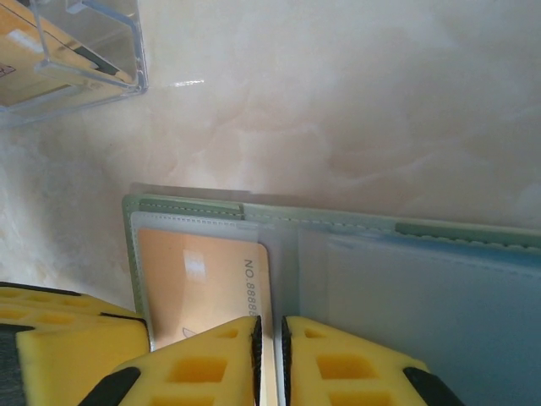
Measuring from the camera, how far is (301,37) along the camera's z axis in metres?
0.081

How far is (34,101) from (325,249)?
0.162 meters

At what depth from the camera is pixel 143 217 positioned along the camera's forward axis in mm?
116

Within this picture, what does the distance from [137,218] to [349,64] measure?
86 mm

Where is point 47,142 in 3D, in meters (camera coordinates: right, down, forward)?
(-0.110, -0.032, 0.163)

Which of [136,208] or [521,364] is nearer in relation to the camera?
[521,364]

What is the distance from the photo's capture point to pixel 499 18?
0.195ft

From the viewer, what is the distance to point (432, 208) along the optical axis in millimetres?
72

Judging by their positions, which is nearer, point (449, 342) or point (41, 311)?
point (449, 342)

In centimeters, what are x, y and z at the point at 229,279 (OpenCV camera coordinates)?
(-1.2, 2.2, 9.9)

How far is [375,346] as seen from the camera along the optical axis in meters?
0.071

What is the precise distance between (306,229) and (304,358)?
3.1 centimetres

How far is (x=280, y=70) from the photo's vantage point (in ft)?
0.281

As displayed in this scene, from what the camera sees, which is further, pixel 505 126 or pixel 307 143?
pixel 307 143

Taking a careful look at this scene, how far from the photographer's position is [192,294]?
10.9 centimetres

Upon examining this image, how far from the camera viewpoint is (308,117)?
0.084 m

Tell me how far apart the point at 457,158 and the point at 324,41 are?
40mm
